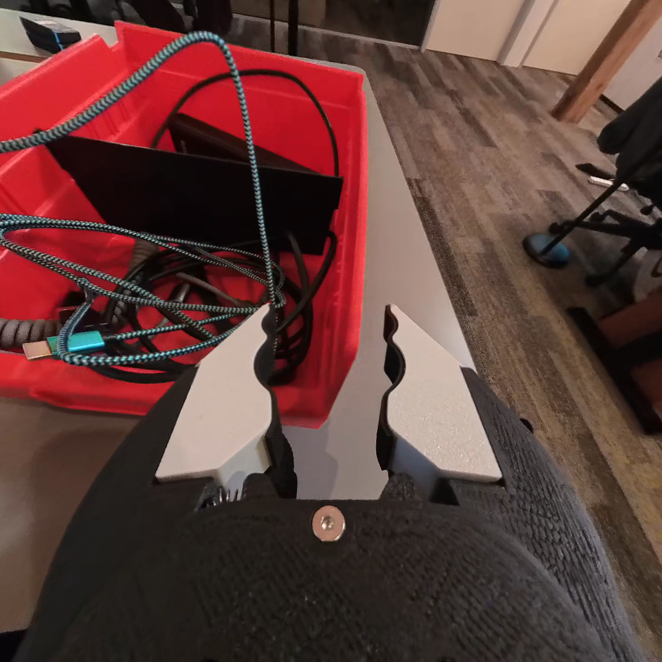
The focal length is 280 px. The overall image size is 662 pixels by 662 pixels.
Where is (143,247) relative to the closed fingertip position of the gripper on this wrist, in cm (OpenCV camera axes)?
(-14.6, -5.2, 6.3)

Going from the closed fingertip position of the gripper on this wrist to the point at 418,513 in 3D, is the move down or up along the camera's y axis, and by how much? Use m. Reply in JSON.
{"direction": "down", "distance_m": 0.047}

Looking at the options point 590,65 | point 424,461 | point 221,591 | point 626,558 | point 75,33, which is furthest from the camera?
point 590,65

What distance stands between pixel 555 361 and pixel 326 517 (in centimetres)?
143.3

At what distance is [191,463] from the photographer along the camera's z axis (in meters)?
0.06

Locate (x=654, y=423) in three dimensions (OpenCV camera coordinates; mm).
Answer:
(1189, 339, 1022)

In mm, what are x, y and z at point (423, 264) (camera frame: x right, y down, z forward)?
(96, -69, 285)

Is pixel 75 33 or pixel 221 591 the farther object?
pixel 75 33

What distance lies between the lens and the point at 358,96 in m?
0.25

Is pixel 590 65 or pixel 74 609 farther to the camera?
pixel 590 65

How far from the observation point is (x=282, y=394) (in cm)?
14.2

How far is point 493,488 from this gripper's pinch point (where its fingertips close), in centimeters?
11.1

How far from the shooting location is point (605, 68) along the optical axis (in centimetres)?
219.5

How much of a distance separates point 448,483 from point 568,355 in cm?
147.3

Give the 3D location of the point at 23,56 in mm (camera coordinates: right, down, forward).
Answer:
(-423, -377, 381)

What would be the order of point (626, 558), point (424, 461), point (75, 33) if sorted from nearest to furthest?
point (424, 461)
point (75, 33)
point (626, 558)

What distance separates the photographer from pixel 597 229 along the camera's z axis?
4.821 ft

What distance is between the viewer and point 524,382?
106.9 centimetres

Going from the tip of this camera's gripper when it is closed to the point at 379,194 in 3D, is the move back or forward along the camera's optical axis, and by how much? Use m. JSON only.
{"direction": "forward", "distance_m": 0.183}

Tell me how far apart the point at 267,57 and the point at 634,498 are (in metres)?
1.46

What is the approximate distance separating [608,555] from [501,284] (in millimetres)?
1021

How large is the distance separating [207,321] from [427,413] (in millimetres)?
137

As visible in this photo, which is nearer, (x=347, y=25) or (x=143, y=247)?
(x=143, y=247)

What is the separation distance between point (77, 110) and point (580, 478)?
1.39 m

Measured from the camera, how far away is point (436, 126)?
6.945 feet

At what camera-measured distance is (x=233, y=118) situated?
0.28 metres

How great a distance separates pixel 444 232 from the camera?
58.00 inches
